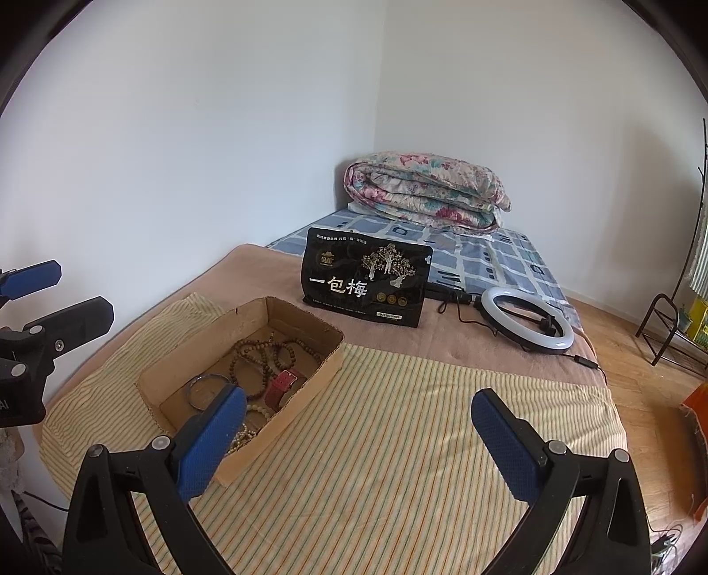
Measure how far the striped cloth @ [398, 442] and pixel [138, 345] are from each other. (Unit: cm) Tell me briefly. The distance of the striped cloth @ [398, 442] from pixel [138, 345] is about 46.2 cm.
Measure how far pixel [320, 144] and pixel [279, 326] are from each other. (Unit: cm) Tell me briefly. The distance of pixel [320, 144] from pixel [279, 326] is about 83.9 cm.
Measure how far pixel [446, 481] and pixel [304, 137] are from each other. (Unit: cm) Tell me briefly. The distance of pixel [446, 481] from pixel [304, 137] is about 103.4 cm.
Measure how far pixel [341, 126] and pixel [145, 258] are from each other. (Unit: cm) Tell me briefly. The distance of pixel [341, 126] from pixel [145, 258] is about 100.0 cm.
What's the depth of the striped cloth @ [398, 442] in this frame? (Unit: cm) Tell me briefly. From the lens, the striped cloth @ [398, 442] is about 30.2 cm away.
